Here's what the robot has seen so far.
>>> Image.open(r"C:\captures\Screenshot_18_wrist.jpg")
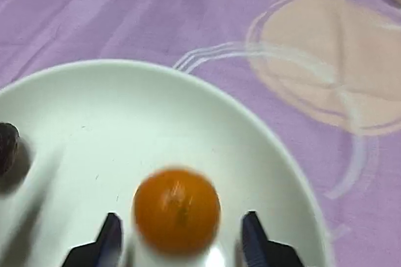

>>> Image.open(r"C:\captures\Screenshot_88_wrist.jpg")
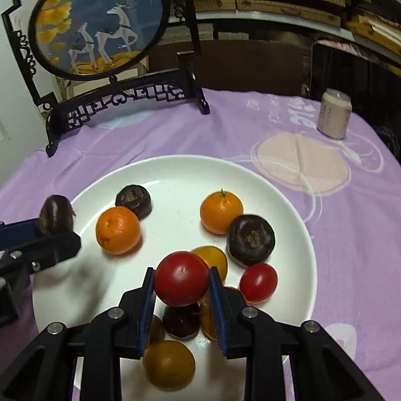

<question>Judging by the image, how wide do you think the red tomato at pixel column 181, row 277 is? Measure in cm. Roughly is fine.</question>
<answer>3 cm.</answer>
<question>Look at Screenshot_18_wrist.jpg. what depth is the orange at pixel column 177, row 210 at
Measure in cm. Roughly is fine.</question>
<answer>13 cm.</answer>
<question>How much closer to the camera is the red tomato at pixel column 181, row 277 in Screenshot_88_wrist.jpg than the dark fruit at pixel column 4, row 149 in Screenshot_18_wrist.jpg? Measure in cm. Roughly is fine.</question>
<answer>5 cm.</answer>
